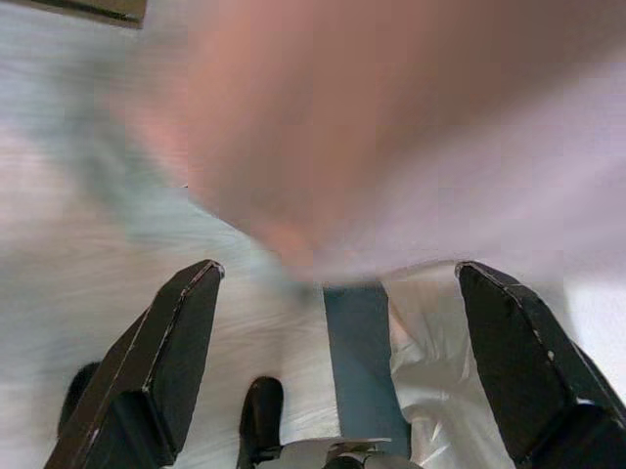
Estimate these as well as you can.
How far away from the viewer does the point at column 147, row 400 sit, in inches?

3 in

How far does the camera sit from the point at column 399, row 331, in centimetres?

60 cm

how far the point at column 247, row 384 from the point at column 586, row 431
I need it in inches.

27 in

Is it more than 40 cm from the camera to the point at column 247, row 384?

yes

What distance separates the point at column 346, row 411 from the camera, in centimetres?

70 cm

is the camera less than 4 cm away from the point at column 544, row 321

no

